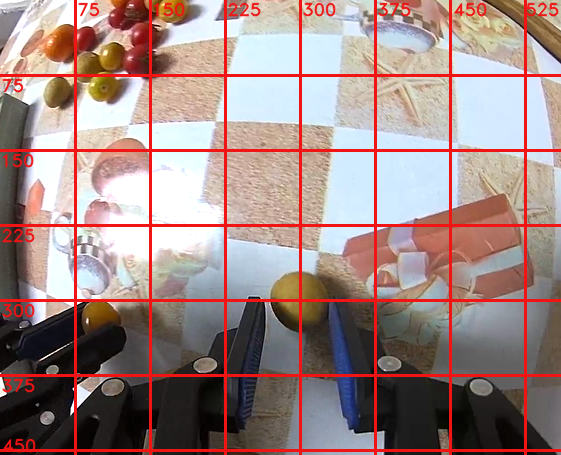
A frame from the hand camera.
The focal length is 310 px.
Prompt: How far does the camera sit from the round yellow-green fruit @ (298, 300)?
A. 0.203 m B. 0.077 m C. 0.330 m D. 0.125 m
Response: D.

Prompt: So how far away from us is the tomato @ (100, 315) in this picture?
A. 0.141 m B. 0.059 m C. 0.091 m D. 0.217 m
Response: A.

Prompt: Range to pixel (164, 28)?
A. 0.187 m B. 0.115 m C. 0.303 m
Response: A.

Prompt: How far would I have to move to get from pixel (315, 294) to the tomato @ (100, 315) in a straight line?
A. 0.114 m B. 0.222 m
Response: A.

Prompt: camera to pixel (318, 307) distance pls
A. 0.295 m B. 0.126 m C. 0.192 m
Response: B.

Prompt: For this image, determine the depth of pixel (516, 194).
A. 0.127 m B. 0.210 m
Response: A.

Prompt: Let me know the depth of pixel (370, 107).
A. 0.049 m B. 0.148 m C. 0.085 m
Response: B.

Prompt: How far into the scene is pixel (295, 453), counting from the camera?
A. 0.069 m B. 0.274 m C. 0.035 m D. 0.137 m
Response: D.

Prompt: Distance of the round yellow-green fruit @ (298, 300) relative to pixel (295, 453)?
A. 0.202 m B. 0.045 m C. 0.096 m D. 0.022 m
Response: C.

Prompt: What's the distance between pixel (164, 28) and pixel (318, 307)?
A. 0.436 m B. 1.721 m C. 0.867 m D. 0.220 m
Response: D.

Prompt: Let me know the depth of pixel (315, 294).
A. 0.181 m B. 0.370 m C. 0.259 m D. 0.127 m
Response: D.

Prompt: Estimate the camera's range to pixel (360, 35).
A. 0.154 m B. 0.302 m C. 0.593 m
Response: A.

